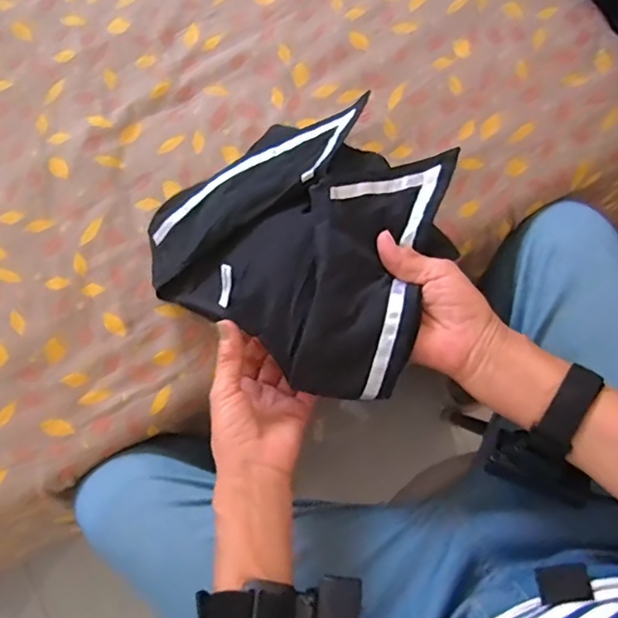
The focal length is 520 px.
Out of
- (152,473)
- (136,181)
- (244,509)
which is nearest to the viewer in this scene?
(244,509)

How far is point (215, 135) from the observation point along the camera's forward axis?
1.781ft

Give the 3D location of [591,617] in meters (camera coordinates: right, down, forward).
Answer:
(0.152, 0.166, 0.281)

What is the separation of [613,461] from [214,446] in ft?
0.90

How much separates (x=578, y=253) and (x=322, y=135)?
0.894 feet

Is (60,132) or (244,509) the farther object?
(60,132)

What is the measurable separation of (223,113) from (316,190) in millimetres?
194

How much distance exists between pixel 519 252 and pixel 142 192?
39.7cm

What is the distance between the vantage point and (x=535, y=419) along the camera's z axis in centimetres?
36.2

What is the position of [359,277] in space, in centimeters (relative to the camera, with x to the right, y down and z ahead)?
(3.9, -2.4, 40.2)

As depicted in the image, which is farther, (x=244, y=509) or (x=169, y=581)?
(x=169, y=581)

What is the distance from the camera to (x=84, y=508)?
1.550ft

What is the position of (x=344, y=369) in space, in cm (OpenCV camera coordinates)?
(2.6, 4.6, 39.3)

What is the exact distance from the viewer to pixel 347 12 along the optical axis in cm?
57.2

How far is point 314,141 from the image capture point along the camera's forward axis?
47.7 cm

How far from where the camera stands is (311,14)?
0.57 metres

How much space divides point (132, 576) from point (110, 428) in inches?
5.18

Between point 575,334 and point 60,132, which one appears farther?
point 60,132

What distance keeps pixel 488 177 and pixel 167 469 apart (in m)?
0.43

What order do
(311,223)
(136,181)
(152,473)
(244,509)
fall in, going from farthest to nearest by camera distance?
1. (136,181)
2. (152,473)
3. (311,223)
4. (244,509)

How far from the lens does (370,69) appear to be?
0.55 m

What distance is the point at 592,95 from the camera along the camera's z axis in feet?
1.79

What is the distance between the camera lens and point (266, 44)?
56.2 cm
